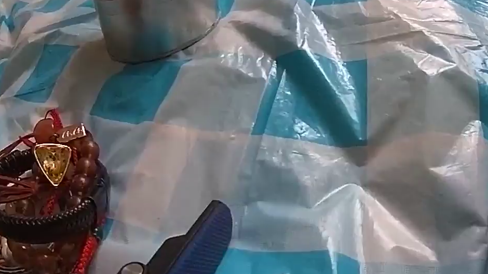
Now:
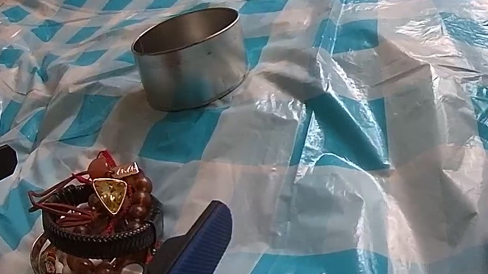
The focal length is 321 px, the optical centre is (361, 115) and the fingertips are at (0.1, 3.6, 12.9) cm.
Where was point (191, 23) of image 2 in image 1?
out of view
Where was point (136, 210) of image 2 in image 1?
[79, 181]
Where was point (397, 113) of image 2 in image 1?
[381, 78]
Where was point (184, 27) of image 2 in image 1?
out of view
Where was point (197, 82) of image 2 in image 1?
[159, 30]
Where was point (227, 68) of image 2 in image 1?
[193, 16]
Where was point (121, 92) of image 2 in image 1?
[80, 41]
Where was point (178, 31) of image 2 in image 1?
out of view
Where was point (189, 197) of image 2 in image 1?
[137, 165]
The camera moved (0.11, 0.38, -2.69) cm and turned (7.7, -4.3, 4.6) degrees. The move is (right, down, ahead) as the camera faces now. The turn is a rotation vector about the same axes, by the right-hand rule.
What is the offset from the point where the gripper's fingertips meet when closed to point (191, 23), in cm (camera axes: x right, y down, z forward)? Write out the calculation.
In image 1: out of view, so can't triangulate
Depth ≈ 26.0 cm
Right of the camera ≈ -15.8 cm
Down from the camera ≈ -8.6 cm
Offset = (right, down, depth) - fingertips = (-15.8, -8.6, 26.0) - (0.1, 3.6, 12.9) = (-15.9, -12.2, 13.1) cm
Would closing now pinch that exact spot? no
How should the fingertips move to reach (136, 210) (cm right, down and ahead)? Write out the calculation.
In image 1: (79, 181)
Lens distortion: too large to triangulate
Depth ≈ 13.0 cm
Right of the camera ≈ -11.6 cm
Down from the camera ≈ 4.9 cm
Offset = (right, down, depth) - fingertips = (-11.6, 4.9, 13.0) - (0.1, 3.6, 12.9) = (-11.7, 1.3, 0.1) cm
Would closing now pinch that exact spot? no
